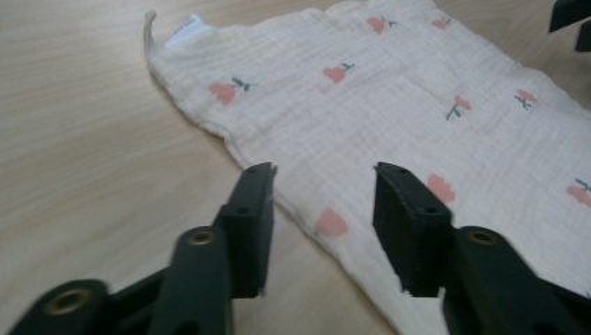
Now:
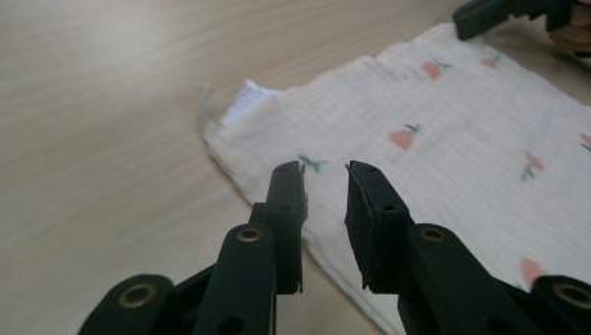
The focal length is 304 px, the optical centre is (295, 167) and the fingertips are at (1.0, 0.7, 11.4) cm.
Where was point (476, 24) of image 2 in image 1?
out of view
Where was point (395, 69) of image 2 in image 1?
[339, 20]
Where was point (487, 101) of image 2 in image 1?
[428, 54]
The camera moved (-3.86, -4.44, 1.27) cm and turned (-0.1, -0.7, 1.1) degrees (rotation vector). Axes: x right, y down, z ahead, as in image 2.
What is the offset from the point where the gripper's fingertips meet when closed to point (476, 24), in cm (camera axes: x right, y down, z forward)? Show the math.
In image 1: out of view, so can't triangulate
Depth: about 26.5 cm
Right of the camera: about 15.9 cm
Down from the camera: about -12.7 cm
From the fingertips = (right, down, depth) - fingertips = (15.9, -12.7, 26.5) - (1.0, 0.7, 11.4) = (14.9, -13.4, 15.1) cm
Is that point where the fingertips would close? no
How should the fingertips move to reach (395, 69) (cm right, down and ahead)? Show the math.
In image 1: (339, 20)
Lens distortion: small
Without the rotation = (339, 20) rotated by (0.1, 0.7, -1.1) degrees = (340, 18)
Disparity in x = 340 - 395 = -55 px
Pixels from centre = 340 - 295 = 45 px
Depth = (focal length * move right - pixels from centre * move ahead) / disparity = (304 * (-3.86) - 45 * 1.27) / (-55) = (-1173.44 - 57.15) / (-55) = -1230.59 / (-55) = 22.4 cm
Right of the camera = (x - centre x) * depth / focal length = (395 - 295) * 22.4 / 304 = 7.4 cm
Down from the camera = (y - centre y) * depth / focal length = (69 - 167) * 22.4 / 304 = -7.2 cm
From the fingertips = (right, down, depth) - fingertips = (7.4, -7.2, 22.4) - (1.0, 0.7, 11.4) = (6.4, -7.9, 11.0) cm
Is that point where the fingertips would close? no
